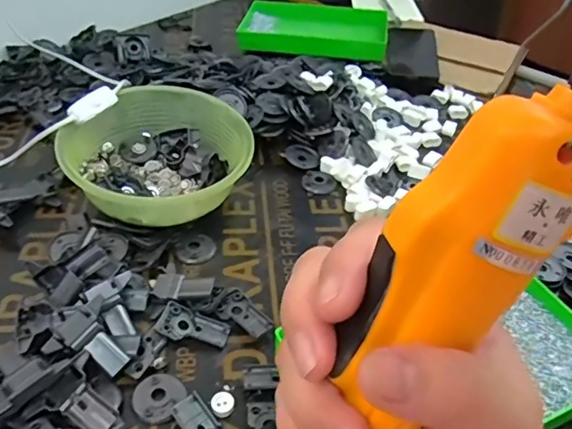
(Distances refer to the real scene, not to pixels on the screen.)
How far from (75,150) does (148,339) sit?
8.67 inches

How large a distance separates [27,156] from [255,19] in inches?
19.50

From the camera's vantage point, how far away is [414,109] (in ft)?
2.458

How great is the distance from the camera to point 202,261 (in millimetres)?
526

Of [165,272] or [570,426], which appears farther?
[165,272]

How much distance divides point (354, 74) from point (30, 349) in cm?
58.8

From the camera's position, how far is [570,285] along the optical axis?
0.514 metres

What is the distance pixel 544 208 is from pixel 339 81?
61.2 centimetres

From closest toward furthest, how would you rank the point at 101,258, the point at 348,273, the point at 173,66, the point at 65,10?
the point at 348,273
the point at 101,258
the point at 173,66
the point at 65,10

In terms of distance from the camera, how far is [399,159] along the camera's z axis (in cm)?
67.0

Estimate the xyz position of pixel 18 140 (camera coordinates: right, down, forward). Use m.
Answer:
(-0.335, -0.093, 0.674)

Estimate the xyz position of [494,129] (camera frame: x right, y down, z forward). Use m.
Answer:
(0.053, -0.022, 0.137)

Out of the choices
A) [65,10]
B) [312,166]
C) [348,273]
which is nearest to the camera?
[348,273]

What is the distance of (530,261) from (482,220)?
1.7 cm

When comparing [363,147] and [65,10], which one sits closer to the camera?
[363,147]

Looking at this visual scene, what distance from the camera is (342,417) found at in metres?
0.163

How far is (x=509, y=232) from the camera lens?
13.5cm

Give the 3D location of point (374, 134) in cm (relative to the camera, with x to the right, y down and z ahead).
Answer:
(11.2, -10.2, 68.3)

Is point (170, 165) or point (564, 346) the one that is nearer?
point (564, 346)

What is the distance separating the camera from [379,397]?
0.143 meters

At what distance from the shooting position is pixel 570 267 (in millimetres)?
537

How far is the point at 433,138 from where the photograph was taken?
699 mm

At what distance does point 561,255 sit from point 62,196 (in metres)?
0.530
